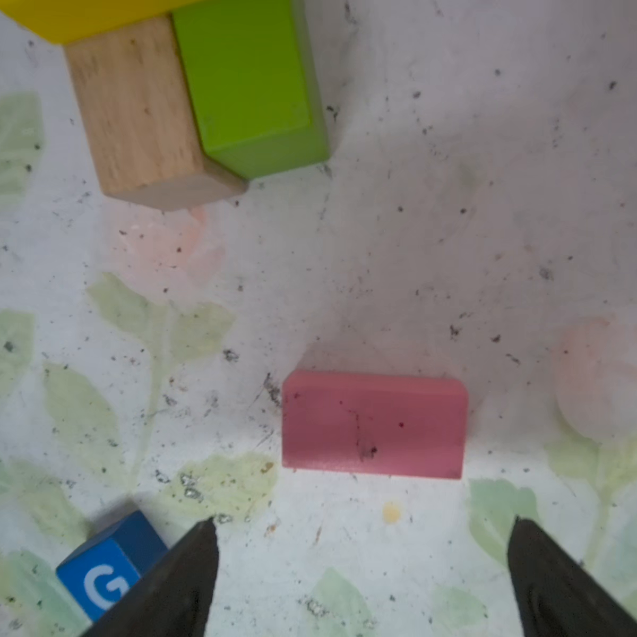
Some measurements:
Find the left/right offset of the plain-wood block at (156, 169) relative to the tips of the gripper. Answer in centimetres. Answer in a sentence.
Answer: Taken left-right from the claw, the plain-wood block at (156, 169) is located 5.1 centimetres left.
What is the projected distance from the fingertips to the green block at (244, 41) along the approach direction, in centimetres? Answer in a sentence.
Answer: Ignoring sideways offset, the green block at (244, 41) is ahead of the fingertips along the approach axis by 4.3 centimetres.
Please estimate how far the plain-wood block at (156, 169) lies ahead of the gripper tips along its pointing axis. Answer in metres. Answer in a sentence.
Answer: Looking down the gripper's axis, the fingertips are behind the plain-wood block at (156, 169) by 0.038 metres.
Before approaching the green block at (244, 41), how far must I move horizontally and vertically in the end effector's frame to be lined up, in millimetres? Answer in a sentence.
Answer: The in-plane displacement from the gripper axis to the green block at (244, 41) amounts to 27 millimetres left and 108 millimetres up.
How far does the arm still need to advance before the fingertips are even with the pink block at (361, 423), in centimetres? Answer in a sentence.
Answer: The forward distance from the fingertips along the gripper's axis to the pink block at (361, 423) is 3.0 centimetres.
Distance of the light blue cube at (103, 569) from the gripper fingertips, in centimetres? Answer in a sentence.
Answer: The gap between the jaw tips and the light blue cube at (103, 569) is about 10.7 centimetres.
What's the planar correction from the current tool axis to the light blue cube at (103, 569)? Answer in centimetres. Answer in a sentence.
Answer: The alignment correction needed for the light blue cube at (103, 569) in the gripper's own frame is 9.5 centimetres left and 4.3 centimetres down.
